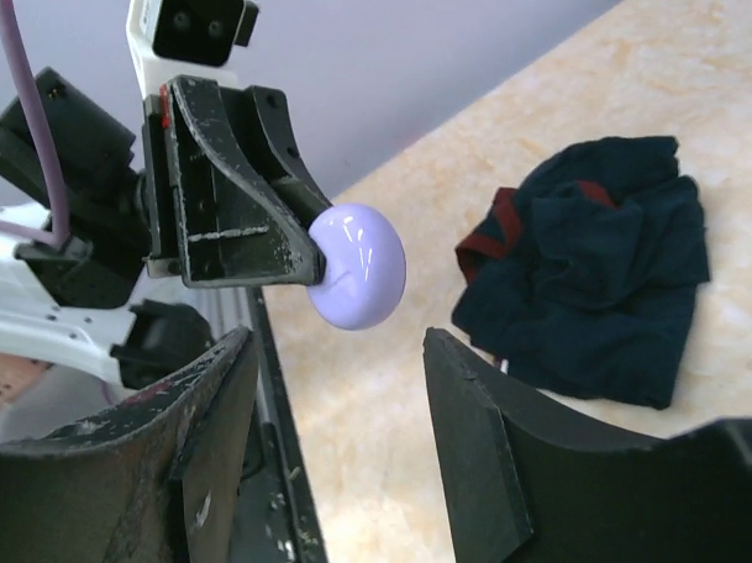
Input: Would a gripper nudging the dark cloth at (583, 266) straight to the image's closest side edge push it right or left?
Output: right
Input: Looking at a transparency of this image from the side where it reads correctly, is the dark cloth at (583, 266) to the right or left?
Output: right
